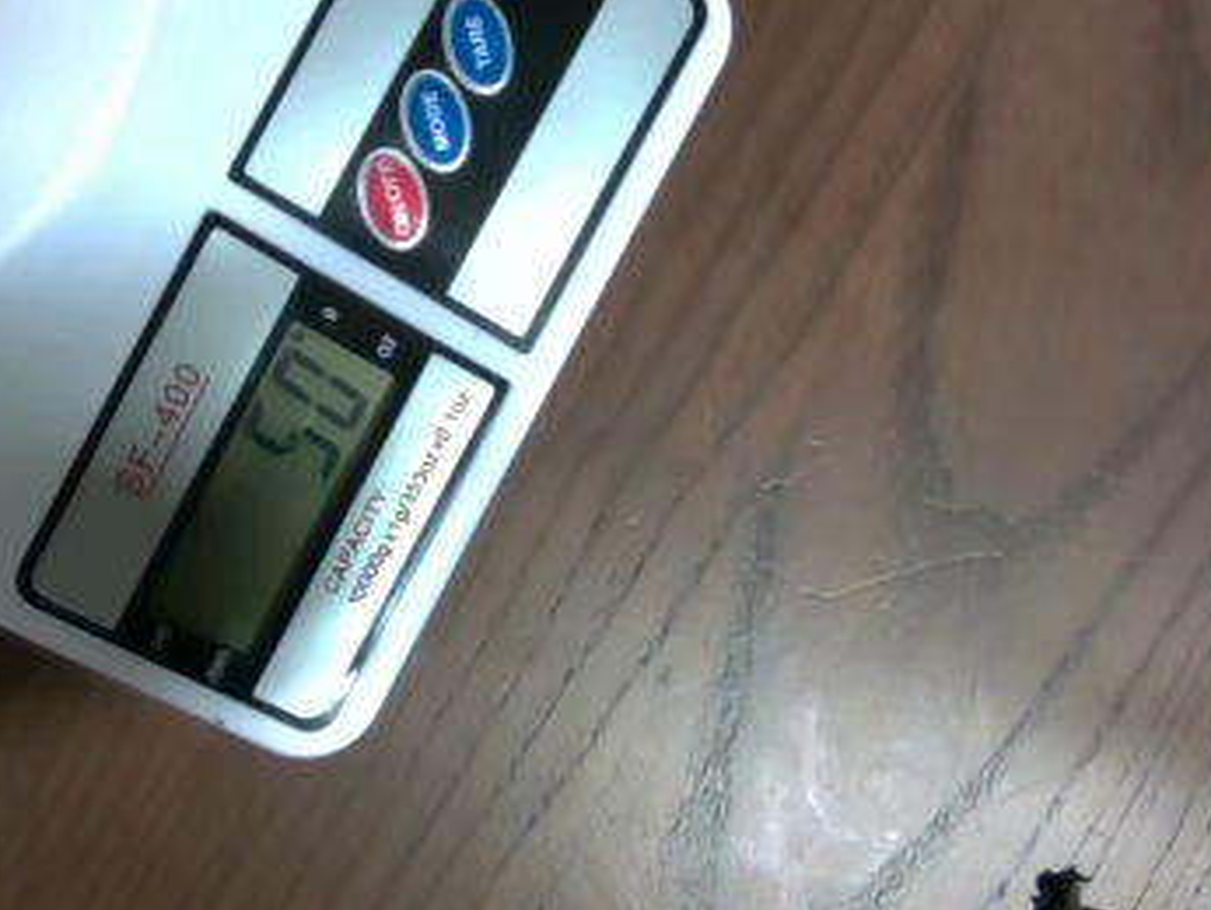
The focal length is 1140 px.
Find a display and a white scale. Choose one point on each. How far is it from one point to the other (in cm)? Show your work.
Display: at (316, 411), depth ≈ 18.5 cm
White scale: at (169, 449), depth ≈ 18.0 cm
Difference in the image plane ≈ 2.4 cm
Depth difference = 18.5 - 18.0 = 0.5 cm
Total distance = √(difference in the image plane² + depth difference²) = √(2.4² + 0.5²) = 2.5 cm
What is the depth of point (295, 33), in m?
0.176
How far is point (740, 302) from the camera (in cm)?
21.2
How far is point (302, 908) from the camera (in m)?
0.210
